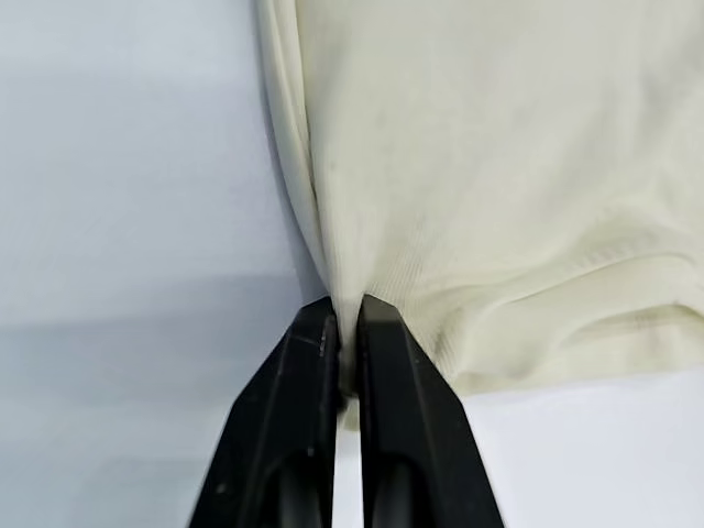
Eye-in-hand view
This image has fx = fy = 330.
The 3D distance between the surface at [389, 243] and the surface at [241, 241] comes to 4 cm.
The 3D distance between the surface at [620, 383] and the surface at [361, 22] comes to 15 cm.
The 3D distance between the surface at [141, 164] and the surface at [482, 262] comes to 10 cm.
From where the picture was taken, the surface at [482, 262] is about 10 cm away.
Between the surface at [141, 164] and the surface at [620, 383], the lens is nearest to the surface at [141, 164].
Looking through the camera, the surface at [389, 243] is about 9 cm away.
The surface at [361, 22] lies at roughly 9 cm from the camera.
